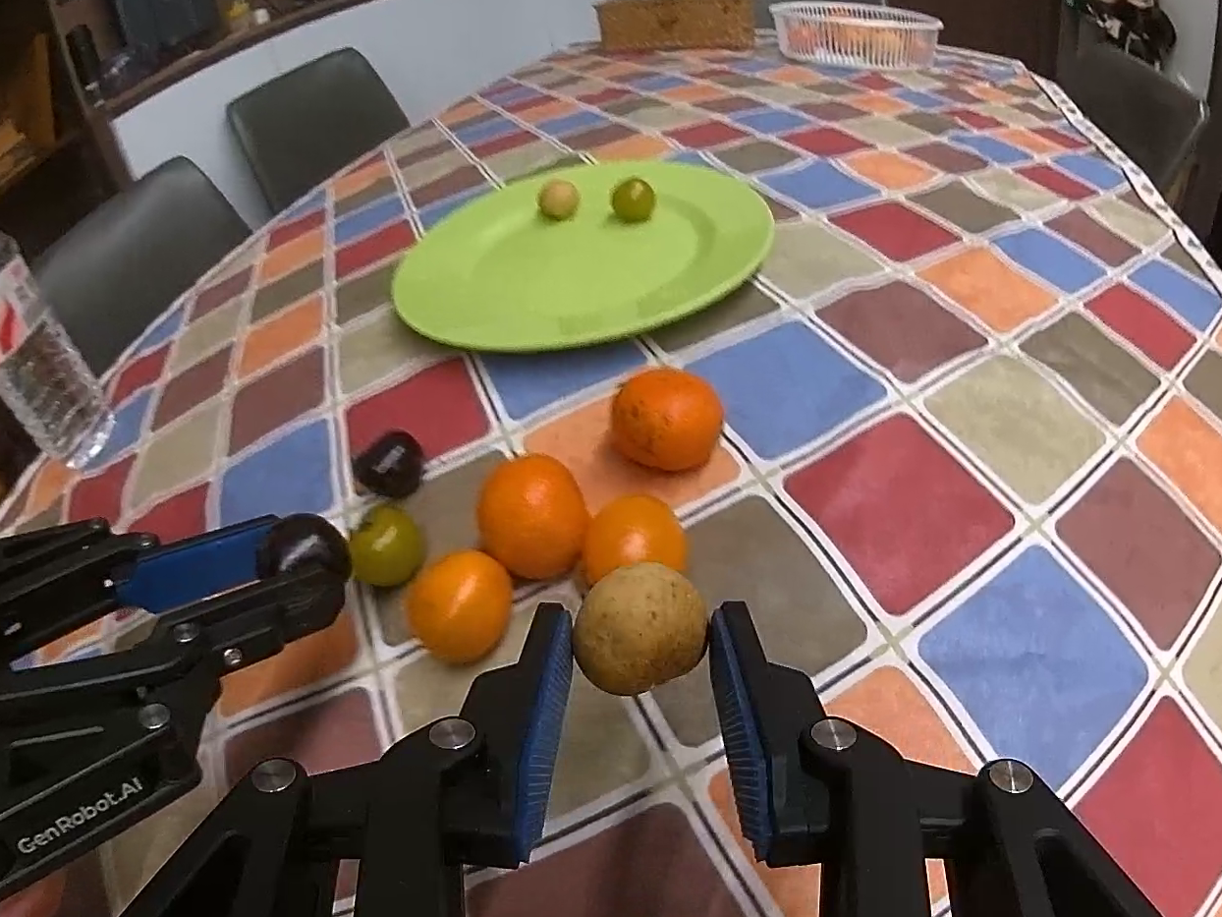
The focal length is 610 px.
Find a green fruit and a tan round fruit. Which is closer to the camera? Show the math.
Green fruit: pixel (388, 544), depth ≈ 19.4 cm
Tan round fruit: pixel (639, 632), depth ≈ 11.4 cm
Comparison: 11.4 < 19.4
Closer: tan round fruit
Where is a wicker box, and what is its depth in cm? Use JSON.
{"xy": [661, 21], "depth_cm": 79.9}
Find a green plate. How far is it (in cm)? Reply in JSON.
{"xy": [497, 277], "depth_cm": 33.6}
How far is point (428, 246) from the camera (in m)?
0.353
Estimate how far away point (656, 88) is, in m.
0.633
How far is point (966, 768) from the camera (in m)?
0.137
